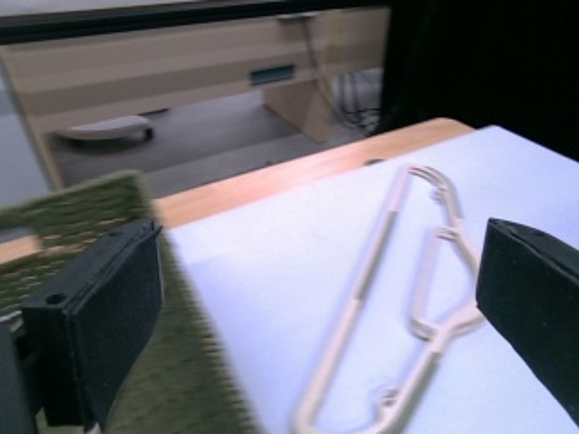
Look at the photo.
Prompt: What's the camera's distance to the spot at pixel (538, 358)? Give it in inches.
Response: 3.1 inches

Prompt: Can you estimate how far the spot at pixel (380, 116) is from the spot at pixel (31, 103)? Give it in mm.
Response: 1276 millimeters

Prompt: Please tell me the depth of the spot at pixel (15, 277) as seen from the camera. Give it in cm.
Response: 31.6 centimeters

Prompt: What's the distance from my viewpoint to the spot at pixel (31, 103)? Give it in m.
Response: 1.216 meters

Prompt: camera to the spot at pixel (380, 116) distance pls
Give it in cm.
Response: 164.7 centimeters

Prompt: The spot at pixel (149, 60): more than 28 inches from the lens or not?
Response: yes

